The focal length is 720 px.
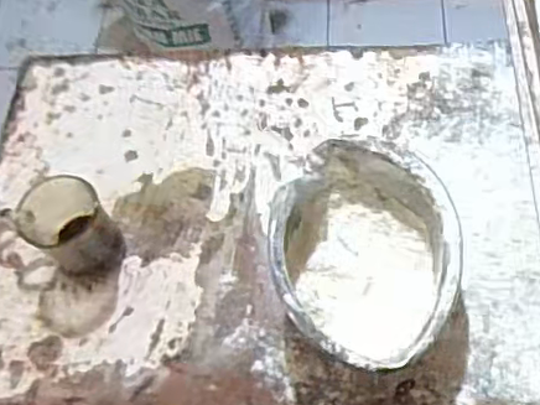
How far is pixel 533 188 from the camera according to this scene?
0.697 m

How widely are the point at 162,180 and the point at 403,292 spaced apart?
0.921 feet

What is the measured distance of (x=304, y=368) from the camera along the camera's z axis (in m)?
0.663

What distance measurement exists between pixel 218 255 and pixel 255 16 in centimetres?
115.3

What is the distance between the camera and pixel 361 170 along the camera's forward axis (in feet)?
2.359

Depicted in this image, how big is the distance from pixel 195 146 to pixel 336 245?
0.198 m

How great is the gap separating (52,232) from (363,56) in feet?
1.221

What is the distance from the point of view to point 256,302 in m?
0.695

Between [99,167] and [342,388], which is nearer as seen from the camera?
[342,388]

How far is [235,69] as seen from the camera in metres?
0.828

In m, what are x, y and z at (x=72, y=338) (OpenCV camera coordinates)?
(-0.178, 0.122, 0.714)

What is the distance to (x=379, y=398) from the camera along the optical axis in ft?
2.105

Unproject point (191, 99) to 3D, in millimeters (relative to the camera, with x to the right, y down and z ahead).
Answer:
(-85, -117, 819)

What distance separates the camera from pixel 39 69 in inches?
34.28

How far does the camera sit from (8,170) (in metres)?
0.830

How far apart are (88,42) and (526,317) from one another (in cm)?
182.2

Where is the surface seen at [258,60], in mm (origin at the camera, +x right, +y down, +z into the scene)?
(-12, -165, 828)

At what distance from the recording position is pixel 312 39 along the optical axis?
6.522 feet

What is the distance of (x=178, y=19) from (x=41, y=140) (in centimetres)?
88.4
